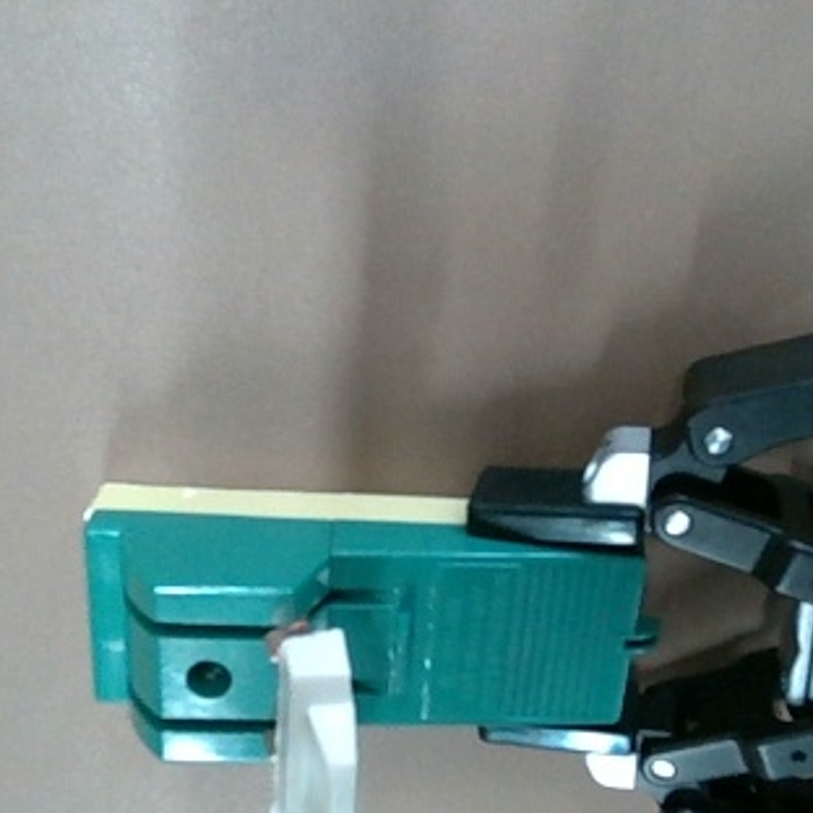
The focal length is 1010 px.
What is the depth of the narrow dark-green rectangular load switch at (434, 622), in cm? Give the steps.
Real span ~ 12.0 cm
Edge pixels: (92, 622), (647, 622)
Span in the image = 647 - 92 = 555 px
Distance = focal length * real span / span in the image = 1010 * 12.0 / 555 = 21.8 cm
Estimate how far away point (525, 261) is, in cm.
21.4
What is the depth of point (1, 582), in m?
0.236
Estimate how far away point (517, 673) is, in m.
0.221
